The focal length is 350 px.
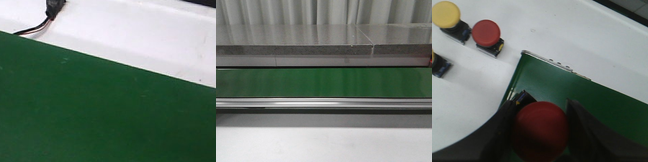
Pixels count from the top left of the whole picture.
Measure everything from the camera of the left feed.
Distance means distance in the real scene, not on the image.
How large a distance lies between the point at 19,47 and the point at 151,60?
15.9 cm

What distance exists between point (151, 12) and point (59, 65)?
0.605 ft

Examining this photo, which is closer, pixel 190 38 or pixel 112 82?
pixel 112 82

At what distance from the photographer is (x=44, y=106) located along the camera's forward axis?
0.997 feet

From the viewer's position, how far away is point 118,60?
1.378 feet

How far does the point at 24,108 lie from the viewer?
11.90 inches

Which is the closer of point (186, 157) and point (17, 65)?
point (186, 157)

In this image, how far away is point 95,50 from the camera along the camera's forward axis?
427 millimetres

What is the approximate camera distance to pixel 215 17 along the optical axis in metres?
0.462

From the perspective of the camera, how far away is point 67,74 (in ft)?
1.063

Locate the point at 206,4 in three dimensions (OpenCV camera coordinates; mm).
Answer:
(126, -98, 476)

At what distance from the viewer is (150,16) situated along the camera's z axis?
0.462m

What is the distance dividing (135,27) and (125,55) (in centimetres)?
4.8

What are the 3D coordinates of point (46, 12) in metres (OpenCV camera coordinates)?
(-0.078, -0.087, 0.452)

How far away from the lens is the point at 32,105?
0.304 metres

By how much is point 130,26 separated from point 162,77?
0.474 feet

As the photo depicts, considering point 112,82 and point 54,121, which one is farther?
point 112,82
